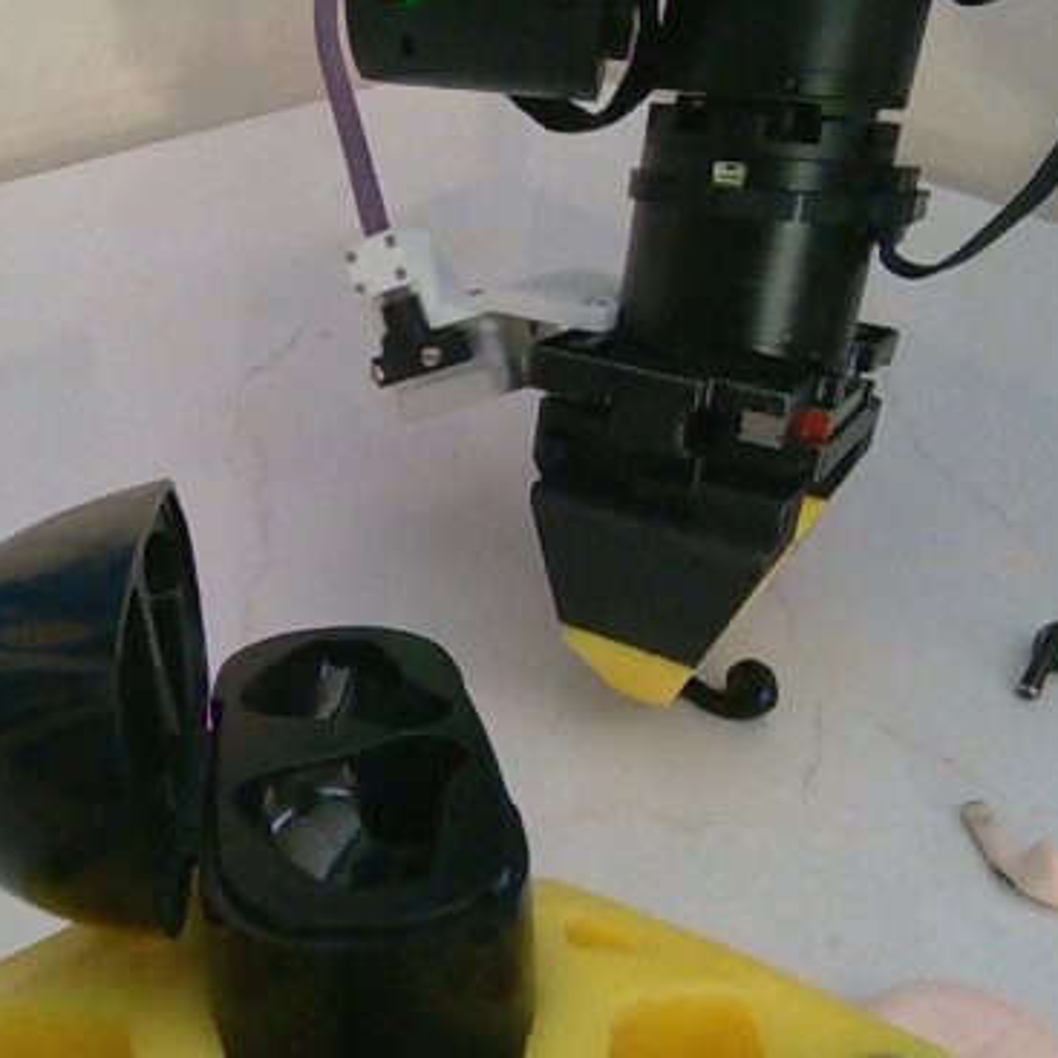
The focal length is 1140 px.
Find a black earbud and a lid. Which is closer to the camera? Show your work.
Black earbud: pixel (748, 699), depth ≈ 30.9 cm
Lid: pixel (56, 673), depth ≈ 6.9 cm
Depths: 6.9 < 30.9
Closer to the camera: lid
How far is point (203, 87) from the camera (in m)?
0.694
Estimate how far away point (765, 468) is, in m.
0.255
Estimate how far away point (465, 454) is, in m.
0.414
